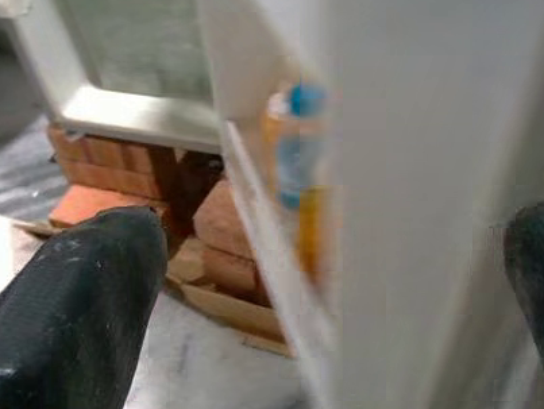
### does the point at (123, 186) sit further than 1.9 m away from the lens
nope

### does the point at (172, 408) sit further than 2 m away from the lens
nope

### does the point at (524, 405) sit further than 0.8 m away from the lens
nope

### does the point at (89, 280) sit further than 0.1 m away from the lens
nope

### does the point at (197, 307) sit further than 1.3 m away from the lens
nope

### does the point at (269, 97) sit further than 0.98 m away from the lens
nope

